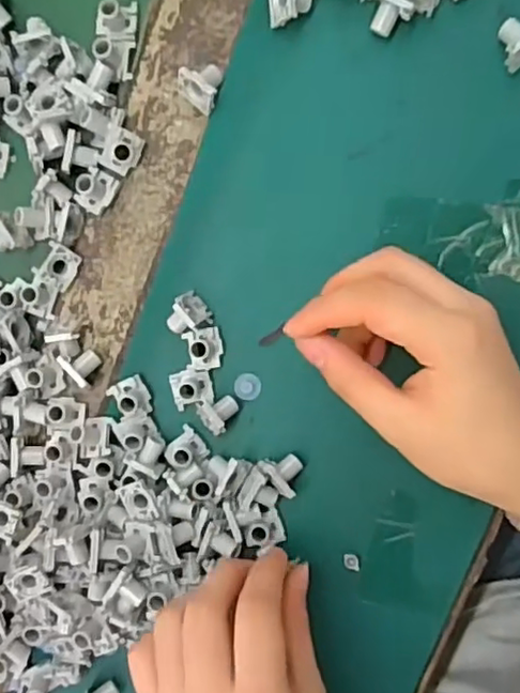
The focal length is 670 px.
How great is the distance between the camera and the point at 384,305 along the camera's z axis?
0.266 metres

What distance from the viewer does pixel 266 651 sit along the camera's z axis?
0.883ft

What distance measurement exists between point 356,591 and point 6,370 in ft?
0.700

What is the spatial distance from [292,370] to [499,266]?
111mm

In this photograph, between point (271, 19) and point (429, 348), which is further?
point (271, 19)

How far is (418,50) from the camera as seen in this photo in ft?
1.084

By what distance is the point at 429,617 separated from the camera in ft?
1.097

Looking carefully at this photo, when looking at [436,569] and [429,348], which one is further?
[436,569]

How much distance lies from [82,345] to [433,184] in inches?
7.62

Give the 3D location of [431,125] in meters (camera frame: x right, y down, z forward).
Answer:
(0.083, -0.106, 0.331)

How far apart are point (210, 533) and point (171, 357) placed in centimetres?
9.1

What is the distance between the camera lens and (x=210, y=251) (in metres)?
0.341

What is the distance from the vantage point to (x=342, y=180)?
0.334 metres

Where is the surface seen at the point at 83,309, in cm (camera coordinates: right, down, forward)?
(-9.2, -1.9, 35.0)

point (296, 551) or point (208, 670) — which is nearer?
point (208, 670)

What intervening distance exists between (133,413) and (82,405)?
28 mm

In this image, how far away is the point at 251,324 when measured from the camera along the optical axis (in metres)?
0.343

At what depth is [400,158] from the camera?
0.332 metres

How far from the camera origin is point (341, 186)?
1.097 feet

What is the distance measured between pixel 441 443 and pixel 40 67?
265 millimetres

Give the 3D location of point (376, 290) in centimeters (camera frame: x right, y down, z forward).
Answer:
(4.6, -2.2, 26.8)
